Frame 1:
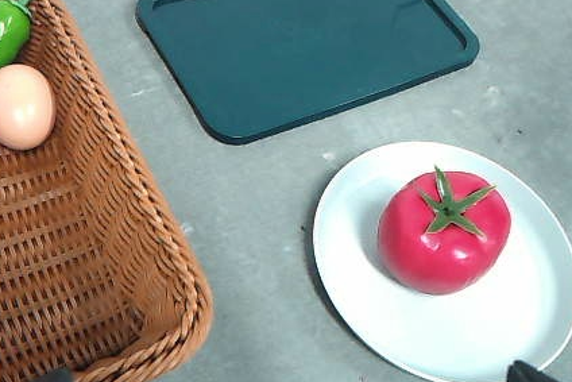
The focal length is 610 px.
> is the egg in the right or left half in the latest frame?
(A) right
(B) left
(B)
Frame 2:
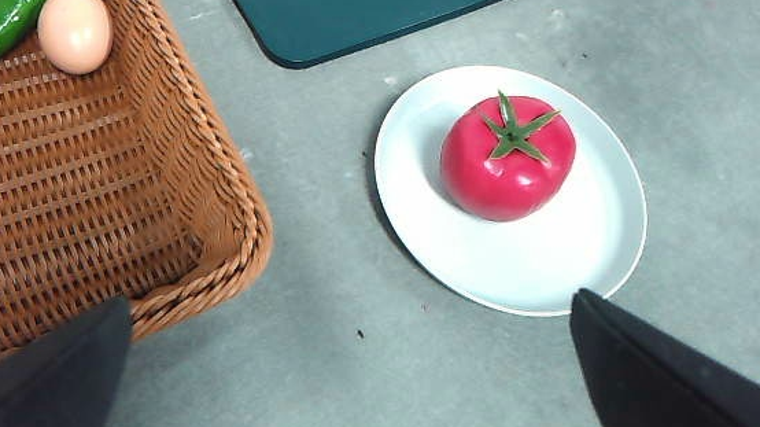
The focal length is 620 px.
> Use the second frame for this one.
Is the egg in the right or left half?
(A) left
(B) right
(A)
